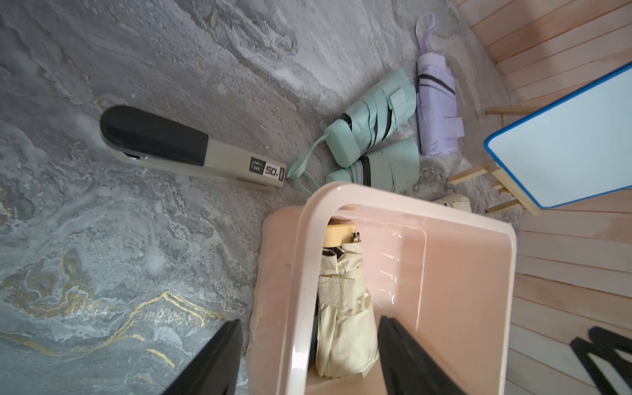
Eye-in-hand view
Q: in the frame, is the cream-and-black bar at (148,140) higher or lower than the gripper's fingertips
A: In the frame, the cream-and-black bar at (148,140) appears higher than the gripper's fingertips.
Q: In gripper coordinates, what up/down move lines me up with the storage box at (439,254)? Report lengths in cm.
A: It's 11.0 centimeters down in the gripper's frame.
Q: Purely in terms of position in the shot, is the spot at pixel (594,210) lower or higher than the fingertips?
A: In the shot, the spot at pixel (594,210) appears higher than the fingertips.
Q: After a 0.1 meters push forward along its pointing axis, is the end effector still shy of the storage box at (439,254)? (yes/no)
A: yes
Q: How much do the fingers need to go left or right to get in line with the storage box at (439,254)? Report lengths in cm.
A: I'd say 17.9 centimeters to the right.
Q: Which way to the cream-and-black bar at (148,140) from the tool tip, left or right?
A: My answer: left.
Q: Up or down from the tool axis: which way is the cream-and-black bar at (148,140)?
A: Move the gripper up.
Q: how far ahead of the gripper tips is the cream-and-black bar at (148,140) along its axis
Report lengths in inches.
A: Roughly 3.6 inches ahead of the tips.
